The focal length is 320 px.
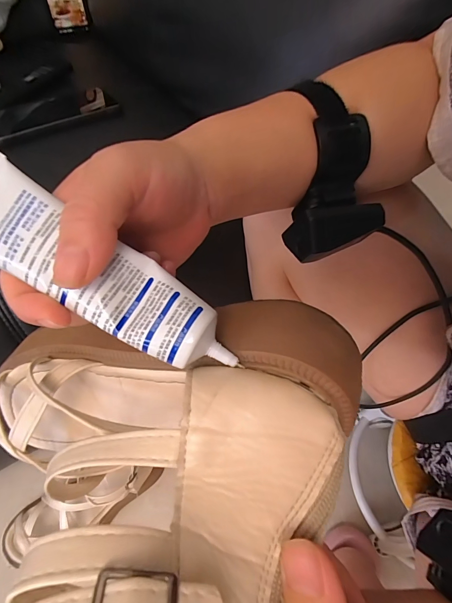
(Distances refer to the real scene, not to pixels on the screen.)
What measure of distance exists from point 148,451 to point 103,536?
31 mm

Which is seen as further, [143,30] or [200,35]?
[143,30]

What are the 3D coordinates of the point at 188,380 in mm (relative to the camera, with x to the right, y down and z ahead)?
(-17, 35, 132)

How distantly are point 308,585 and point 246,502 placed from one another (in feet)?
0.098

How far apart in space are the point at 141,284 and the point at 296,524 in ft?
0.368

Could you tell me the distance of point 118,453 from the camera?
12.0cm

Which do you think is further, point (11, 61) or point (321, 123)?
point (11, 61)

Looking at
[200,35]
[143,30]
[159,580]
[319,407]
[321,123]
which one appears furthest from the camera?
[143,30]

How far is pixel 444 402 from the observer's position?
0.361 m

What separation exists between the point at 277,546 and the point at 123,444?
0.067 metres

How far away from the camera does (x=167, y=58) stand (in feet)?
1.522

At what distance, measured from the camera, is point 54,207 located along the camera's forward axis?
136 mm

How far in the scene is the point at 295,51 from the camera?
13.72 inches

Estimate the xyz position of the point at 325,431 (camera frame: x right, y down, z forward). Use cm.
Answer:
(3.9, 5.4, 13.1)

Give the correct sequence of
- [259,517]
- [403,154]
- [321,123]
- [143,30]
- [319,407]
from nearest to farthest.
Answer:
[259,517] → [319,407] → [321,123] → [403,154] → [143,30]

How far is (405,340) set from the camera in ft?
1.133

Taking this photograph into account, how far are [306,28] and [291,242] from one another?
0.815 ft

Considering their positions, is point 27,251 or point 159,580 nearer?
point 159,580

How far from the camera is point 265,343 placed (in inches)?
5.69

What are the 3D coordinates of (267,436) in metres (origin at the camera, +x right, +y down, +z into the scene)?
(0.015, 0.055, 0.126)

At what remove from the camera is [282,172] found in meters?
0.212

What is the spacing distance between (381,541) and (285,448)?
0.518 metres

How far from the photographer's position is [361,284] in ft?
1.041
